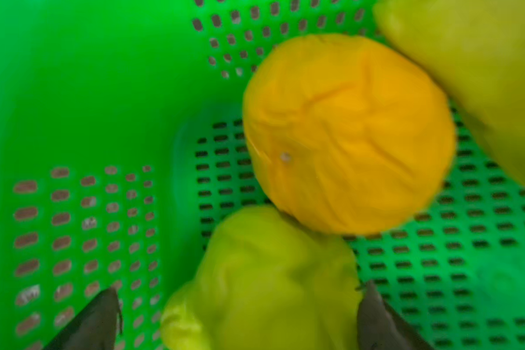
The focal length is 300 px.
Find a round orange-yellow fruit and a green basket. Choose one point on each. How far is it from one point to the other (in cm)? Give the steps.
Round orange-yellow fruit: at (347, 134), depth ≈ 8.7 cm
Green basket: at (41, 61), depth ≈ 8.8 cm
Offset across the image ≈ 9.3 cm
Depth offset = 8.8 − 8.7 = 0.1 cm
Total distance = √(offset across the image² + depth offset²) = √(9.3² + 0.1²) = 9.3 cm
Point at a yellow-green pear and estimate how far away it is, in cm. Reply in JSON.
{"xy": [271, 303], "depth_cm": 8.5}
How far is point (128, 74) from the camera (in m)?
0.112
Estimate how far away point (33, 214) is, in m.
0.094
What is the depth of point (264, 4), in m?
0.103
